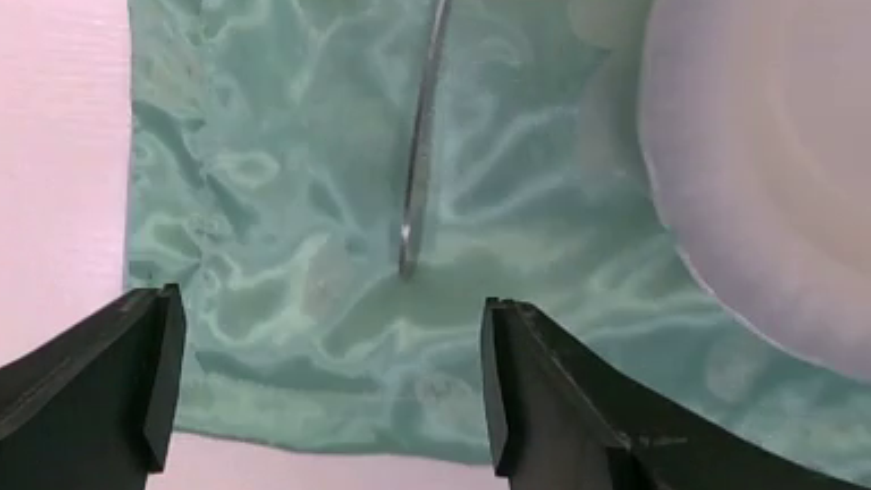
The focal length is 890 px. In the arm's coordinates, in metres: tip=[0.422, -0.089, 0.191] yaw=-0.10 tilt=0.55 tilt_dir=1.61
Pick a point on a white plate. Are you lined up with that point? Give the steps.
White plate: pixel (865, 91)
Going straight down, the gripper lands at: (392, 105)
Gap right in the picture ≈ 0.152 m
Gap up in the picture ≈ 0.010 m
Picture right, in the arm's axes = (cos(yaw), sin(yaw)) = (cos(-0.10), sin(-0.10)) = (0.995, -0.100)
Picture up, in the arm's axes = (-sin(yaw), cos(yaw)) = (0.100, 0.995)
Move = gap right * picture right + gap up * picture up = 0.152 * (0.995, -0.100) + 0.010 * (0.100, 0.995) = (0.152, -0.005) m
Target = tip + move = (0.422, -0.089) + (0.152, -0.005) = (0.574, -0.094) m
Distance to move = sqrt(0.152^2 + (-0.005)^2) = 0.152 m
Lined up (within 0.02 m)? 0.152 >= 0.02, so no
